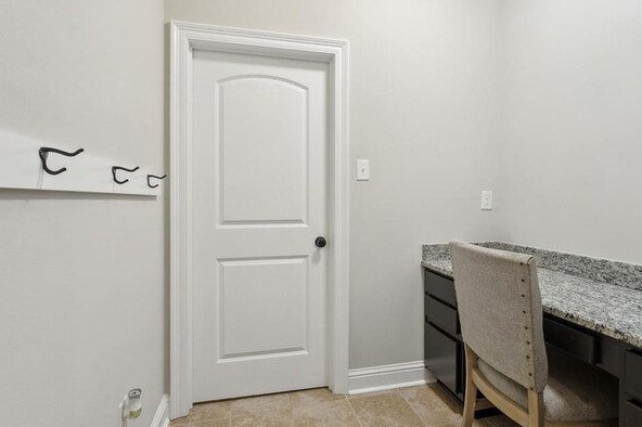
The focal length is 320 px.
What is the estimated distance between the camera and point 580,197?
5.20ft

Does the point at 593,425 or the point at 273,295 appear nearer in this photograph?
the point at 593,425

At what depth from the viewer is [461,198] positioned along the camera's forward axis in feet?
6.65

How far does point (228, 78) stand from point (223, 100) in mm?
122

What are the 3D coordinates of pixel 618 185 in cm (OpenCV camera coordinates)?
(133, -12, 142)

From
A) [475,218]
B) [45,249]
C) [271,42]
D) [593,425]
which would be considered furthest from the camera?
[475,218]

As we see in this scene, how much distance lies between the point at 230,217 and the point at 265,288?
45 cm

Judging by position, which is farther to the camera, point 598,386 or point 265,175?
point 265,175

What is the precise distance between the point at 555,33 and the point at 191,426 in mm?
2799

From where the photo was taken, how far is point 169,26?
1621mm

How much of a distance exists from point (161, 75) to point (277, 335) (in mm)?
1517

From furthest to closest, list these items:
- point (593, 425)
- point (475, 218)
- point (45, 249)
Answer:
1. point (475, 218)
2. point (593, 425)
3. point (45, 249)

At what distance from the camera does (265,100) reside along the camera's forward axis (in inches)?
70.6

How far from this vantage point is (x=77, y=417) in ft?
2.52

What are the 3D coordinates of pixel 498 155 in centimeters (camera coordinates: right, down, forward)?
(116, -38, 208)

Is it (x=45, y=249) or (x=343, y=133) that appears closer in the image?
(x=45, y=249)

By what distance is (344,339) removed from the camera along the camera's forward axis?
1.84 meters

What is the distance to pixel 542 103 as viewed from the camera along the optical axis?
178 centimetres

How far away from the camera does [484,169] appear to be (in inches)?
81.2

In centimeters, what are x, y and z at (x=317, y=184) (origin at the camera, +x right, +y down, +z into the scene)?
(-2, -17, 187)

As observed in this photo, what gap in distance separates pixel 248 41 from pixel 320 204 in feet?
3.14

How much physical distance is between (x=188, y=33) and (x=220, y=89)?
0.97 ft

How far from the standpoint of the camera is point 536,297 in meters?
0.98
